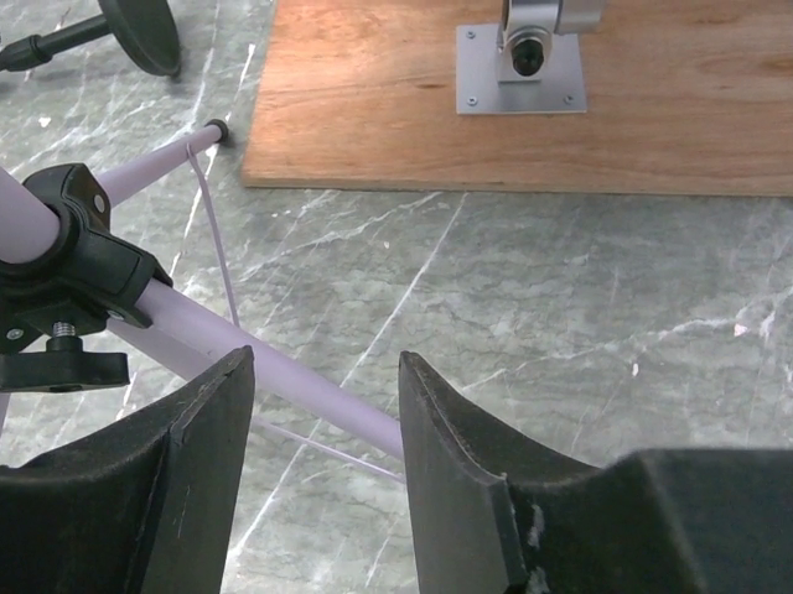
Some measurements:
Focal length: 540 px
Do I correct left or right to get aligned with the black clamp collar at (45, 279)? Left
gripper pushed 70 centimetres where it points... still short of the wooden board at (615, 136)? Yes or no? No
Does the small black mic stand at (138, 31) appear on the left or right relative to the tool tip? Left
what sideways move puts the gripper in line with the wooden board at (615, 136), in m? Right 0.210 metres
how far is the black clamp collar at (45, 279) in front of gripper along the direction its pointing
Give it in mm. Roughly 18 millimetres
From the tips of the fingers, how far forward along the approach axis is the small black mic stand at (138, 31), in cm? Roughly 36.6 centimetres
